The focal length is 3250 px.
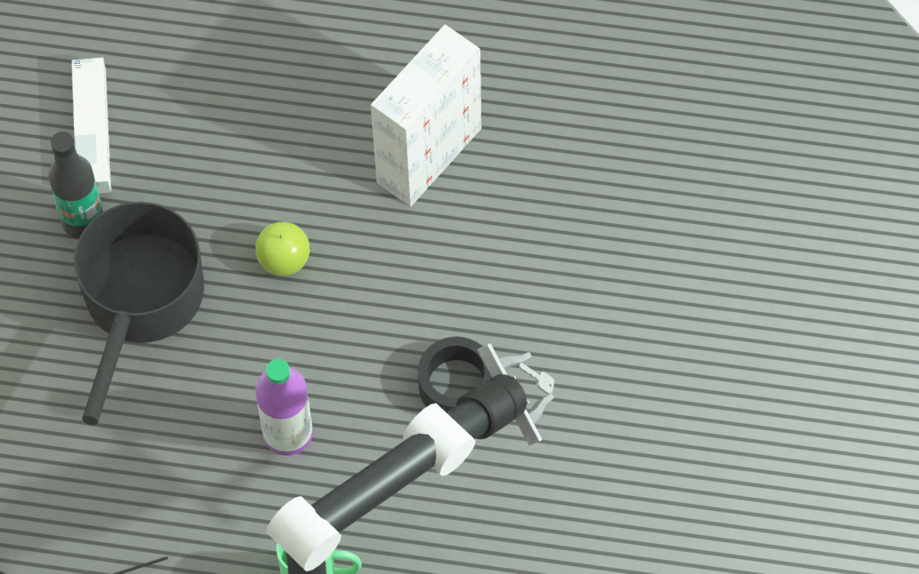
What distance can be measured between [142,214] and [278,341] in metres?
0.254

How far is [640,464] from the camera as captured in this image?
4.328 m

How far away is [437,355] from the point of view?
4.359m

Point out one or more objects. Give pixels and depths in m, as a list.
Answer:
- pot (136, 281): 4.449 m

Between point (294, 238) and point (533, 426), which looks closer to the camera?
point (533, 426)

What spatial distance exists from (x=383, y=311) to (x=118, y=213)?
38.4 cm

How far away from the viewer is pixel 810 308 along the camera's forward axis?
4423mm

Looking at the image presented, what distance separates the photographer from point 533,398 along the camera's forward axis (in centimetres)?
437.1

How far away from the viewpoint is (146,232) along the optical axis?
14.677 ft

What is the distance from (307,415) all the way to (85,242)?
403 mm

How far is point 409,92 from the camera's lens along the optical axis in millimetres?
4313

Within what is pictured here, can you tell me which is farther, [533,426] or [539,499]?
[539,499]

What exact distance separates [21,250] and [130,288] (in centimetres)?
16.4

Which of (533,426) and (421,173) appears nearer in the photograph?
(533,426)

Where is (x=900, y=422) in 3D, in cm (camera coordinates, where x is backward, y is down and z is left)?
(-434.9, 18.1, -59.1)

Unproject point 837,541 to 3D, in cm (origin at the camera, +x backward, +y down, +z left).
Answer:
(-427.8, 33.5, -49.8)

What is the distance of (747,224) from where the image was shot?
4478 millimetres

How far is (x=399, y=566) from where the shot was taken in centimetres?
427.1
